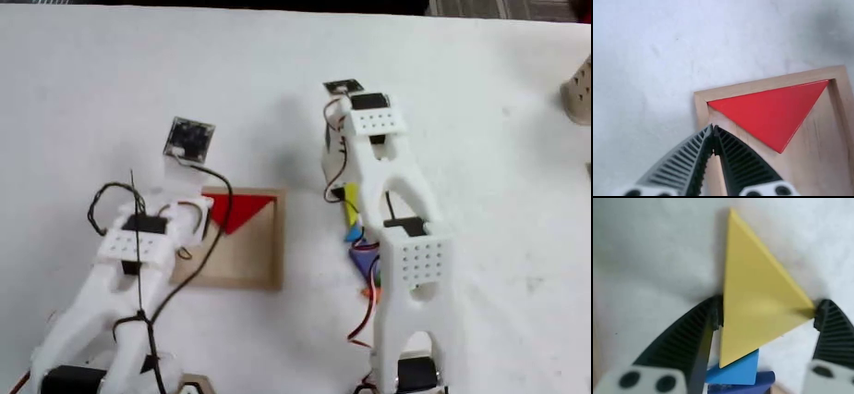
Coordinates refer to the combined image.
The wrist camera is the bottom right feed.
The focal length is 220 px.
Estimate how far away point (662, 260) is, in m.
0.108
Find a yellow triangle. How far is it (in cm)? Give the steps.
Pixel: (754, 301)
Opposite edges: (723, 288), (803, 292)
Apparent span = √((803 - 723)² + (292 - 288)²) = 80 px
True span ≈ 4.3 cm
Depth = focal length · true span / apparent span = 220 · 4.3 / 80 = 11.8 cm
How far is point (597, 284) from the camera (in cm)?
11.5
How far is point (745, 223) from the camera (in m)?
0.100
